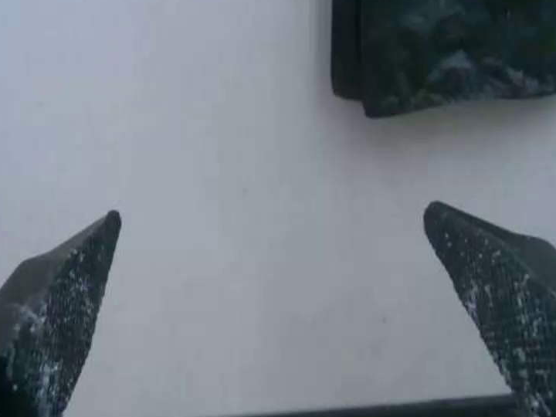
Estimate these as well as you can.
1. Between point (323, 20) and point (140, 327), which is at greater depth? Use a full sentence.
Of point (323, 20) and point (140, 327), the one with the larger depth is point (140, 327).
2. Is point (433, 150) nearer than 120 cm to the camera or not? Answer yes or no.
Yes
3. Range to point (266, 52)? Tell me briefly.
The image puts point (266, 52) at a depth of 41.5 cm.
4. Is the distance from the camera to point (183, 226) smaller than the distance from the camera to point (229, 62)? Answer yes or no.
No
